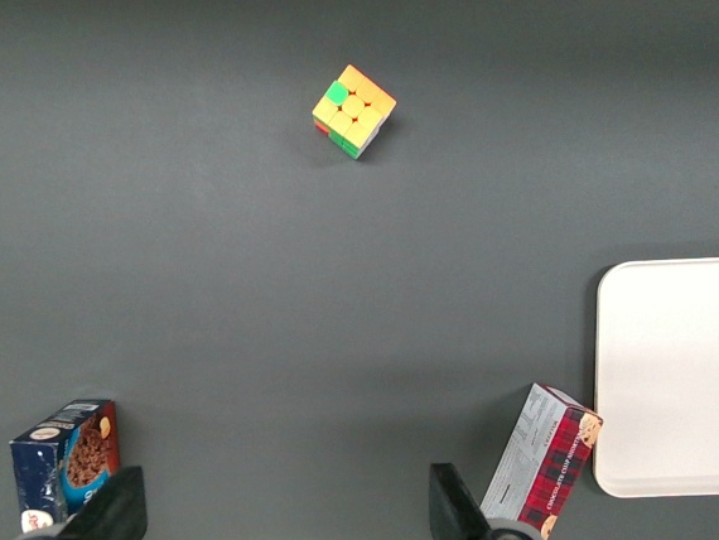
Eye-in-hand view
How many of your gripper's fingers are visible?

Two of your gripper's fingers are visible.

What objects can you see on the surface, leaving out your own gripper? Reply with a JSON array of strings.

["puzzle cube", "dark blue and brown food box", "red plaid and white cookie box", "white tray-like object"]

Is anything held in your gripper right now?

No, your gripper is open and isn't holding anything.

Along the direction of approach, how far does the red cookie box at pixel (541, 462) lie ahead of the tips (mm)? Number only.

282

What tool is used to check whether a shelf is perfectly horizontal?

A spirit level

